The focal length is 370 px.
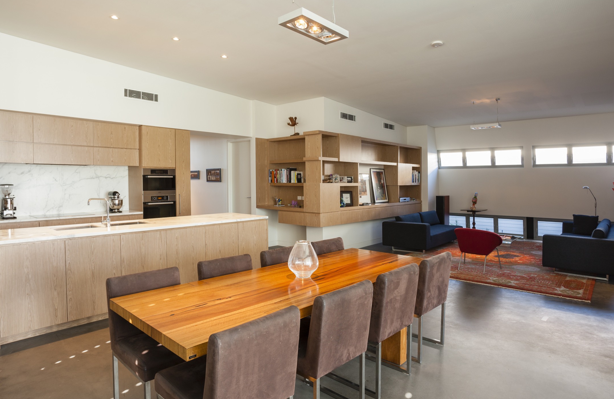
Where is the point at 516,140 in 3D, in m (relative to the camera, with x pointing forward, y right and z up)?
(9.38, 5.38, 1.52)

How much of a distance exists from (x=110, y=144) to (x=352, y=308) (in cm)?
496

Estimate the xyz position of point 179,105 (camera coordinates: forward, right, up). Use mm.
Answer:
(6227, -2158, 1592)

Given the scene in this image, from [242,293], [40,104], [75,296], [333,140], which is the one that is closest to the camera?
[242,293]

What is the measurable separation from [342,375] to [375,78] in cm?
456

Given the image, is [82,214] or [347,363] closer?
[347,363]

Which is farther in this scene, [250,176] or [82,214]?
[250,176]

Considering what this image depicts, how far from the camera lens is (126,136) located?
572 centimetres

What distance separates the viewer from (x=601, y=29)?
399 centimetres

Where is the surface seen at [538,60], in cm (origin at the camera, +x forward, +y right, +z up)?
(494, 314, 189)

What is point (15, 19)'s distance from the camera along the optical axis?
401cm

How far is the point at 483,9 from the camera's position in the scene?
3616mm

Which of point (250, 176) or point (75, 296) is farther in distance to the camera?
point (250, 176)

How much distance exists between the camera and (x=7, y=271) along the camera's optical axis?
10.5 ft

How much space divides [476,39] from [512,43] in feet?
1.62

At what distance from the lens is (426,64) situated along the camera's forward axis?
5189mm

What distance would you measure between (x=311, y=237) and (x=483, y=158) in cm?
581

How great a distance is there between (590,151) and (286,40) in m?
8.17

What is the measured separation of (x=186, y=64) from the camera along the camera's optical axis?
209 inches

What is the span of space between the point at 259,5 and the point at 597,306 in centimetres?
497

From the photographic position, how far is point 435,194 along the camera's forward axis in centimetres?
1064

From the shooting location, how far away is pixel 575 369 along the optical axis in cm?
284

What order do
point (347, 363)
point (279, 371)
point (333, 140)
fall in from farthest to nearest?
point (333, 140) → point (347, 363) → point (279, 371)
